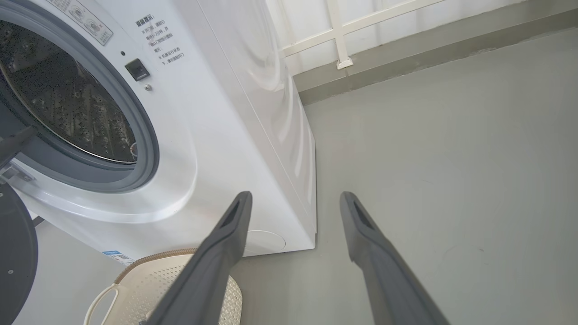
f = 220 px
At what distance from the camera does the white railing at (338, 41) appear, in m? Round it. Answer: The depth is 0.91 meters.
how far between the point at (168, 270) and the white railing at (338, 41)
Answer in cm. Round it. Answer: approx 98 centimeters
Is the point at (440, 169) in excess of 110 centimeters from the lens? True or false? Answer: False.
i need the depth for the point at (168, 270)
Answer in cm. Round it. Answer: About 50 centimeters.
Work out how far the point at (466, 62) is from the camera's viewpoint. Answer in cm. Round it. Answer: Maybe 78 centimeters.
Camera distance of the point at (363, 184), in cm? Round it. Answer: 58 centimeters.
